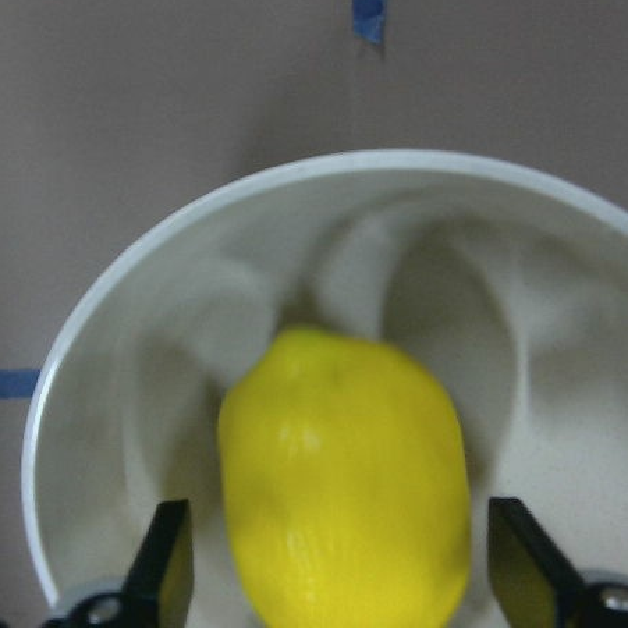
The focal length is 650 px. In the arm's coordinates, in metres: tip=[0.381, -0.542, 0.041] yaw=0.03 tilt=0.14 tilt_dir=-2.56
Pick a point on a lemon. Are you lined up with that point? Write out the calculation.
Lemon: at (347, 492)
Spot straight below the gripper: (337, 526)
Offset right in the image: about 0.003 m
Offset up in the image: about 0.020 m
Image right, in the arm's axes = (cos(yaw), sin(yaw)) = (cos(0.03), sin(0.03)) = (1.000, 0.030)
Image up, in the arm's axes = (-sin(yaw), cos(yaw)) = (-0.030, 1.000)
Move = offset right * image right + offset up * image up = 0.003 * (1.000, 0.030) + 0.020 * (-0.030, 1.000) = (0.002, 0.020) m
Goal = tip + move = (0.381, -0.542) + (0.002, 0.020) = (0.383, -0.522) m
Length of the move = sqrt(0.002^2 + 0.020^2) = 0.02010 m
Lined up (within 0.02 m)? 0.02010 >= 0.02, so no
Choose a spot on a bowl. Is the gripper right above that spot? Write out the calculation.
Bowl: at (575, 339)
Spot straight below the gripper: (337, 526)
Offset right in the image: about 0.063 m
Offset up in the image: about 0.039 m
Image right, in the arm's axes = (cos(yaw), sin(yaw)) = (cos(0.03), sin(0.03)) = (1.000, 0.030)
Image up, in the arm's axes = (-sin(yaw), cos(yaw)) = (-0.030, 1.000)
Move = offset right * image right + offset up * image up = 0.063 * (1.000, 0.030) + 0.039 * (-0.030, 1.000) = (0.062, 0.041) m
Goal = tip + move = (0.381, -0.542) + (0.062, 0.041) = (0.443, -0.501) m
Length of the move = sqrt(0.062^2 + 0.041^2) = 0.074 m
Lined up (within 0.02 m)? 0.074 >= 0.02, so no
